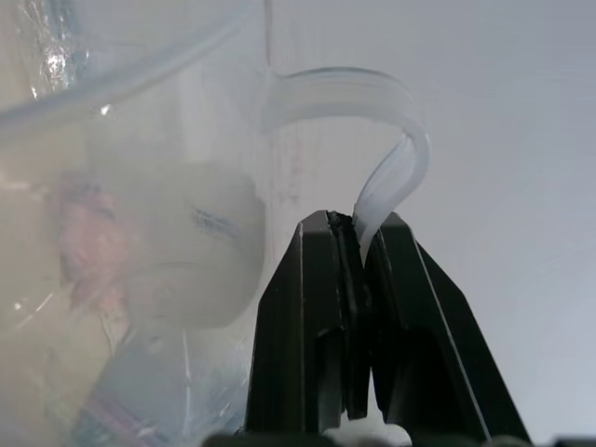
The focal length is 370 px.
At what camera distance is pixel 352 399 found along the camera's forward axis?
66 mm

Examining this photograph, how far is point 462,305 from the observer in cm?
6.2

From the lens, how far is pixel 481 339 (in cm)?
6.0

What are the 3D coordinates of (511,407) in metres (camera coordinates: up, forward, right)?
(-0.031, 0.059, 0.035)

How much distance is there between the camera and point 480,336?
2.37 inches

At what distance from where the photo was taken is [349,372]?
0.210 ft

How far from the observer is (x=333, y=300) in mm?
62

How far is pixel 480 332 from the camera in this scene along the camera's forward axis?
0.060 metres

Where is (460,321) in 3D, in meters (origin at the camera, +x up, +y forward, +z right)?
(-0.017, 0.060, 0.027)

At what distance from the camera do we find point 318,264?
2.63 inches

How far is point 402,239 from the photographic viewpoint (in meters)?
0.070

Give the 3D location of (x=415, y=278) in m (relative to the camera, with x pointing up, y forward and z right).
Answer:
(-0.010, 0.064, 0.021)
